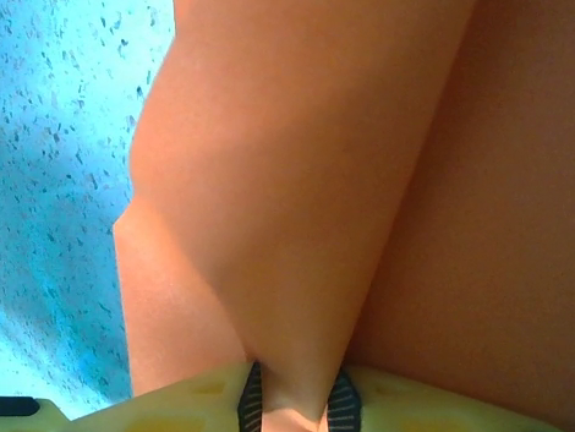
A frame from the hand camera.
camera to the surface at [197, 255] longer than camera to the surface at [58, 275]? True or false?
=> False.
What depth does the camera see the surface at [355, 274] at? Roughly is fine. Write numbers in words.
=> Eight centimetres.
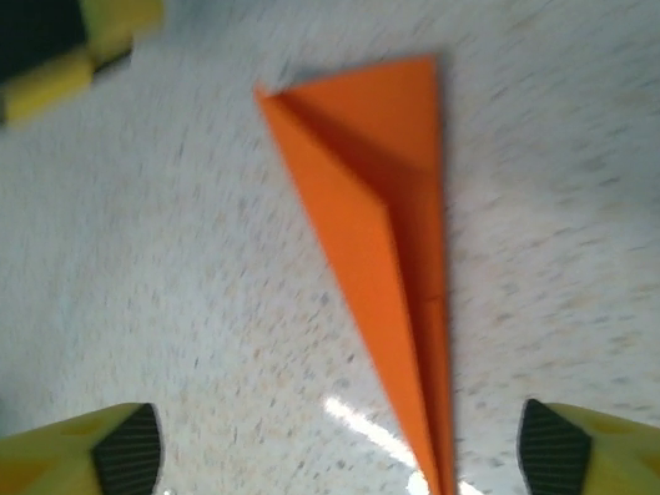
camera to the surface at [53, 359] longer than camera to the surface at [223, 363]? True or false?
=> True.
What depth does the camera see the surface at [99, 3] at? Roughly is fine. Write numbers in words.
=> Thirteen centimetres.
